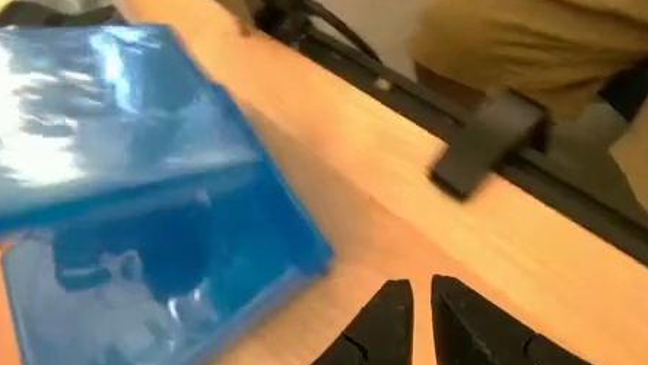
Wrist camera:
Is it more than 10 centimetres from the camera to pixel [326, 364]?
no

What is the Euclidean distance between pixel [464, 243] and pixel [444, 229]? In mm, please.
~12 millimetres

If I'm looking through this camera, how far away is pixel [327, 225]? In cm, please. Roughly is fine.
The camera is 25 centimetres from pixel [327, 225].

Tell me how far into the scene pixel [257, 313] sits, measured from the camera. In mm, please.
224 millimetres from the camera.

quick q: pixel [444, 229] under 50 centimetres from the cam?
yes

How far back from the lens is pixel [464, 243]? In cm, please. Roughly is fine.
About 21 centimetres from the camera.

